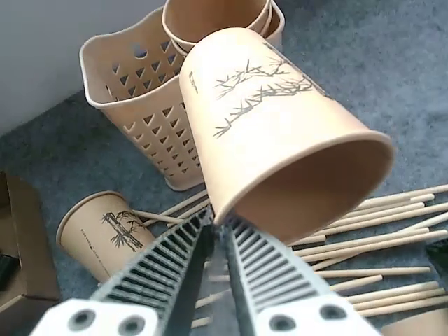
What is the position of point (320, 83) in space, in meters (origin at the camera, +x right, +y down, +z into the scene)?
(0.116, -0.102, 0.380)

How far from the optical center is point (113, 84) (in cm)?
27.6

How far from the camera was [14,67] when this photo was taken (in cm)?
39.6

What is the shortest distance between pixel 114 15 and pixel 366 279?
1.370 ft

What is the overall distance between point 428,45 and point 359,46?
0.08 m

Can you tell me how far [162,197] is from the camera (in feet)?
1.16

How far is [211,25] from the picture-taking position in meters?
0.27

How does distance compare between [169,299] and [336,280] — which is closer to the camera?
[169,299]

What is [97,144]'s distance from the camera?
1.339 ft

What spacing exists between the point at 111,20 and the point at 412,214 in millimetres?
415

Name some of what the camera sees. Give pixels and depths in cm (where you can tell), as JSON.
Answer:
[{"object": "paper cup", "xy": [280, 133]}, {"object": "beige basket", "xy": [133, 105], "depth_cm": 21.8}]

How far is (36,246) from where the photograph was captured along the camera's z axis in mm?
332

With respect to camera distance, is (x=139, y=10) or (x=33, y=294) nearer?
(x=33, y=294)

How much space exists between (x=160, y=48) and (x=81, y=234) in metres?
0.17

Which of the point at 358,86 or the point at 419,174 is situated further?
the point at 358,86

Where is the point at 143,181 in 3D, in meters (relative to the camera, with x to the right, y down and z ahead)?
(-0.094, 0.016, 0.369)

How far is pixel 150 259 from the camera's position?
101mm

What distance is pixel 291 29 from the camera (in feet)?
1.40
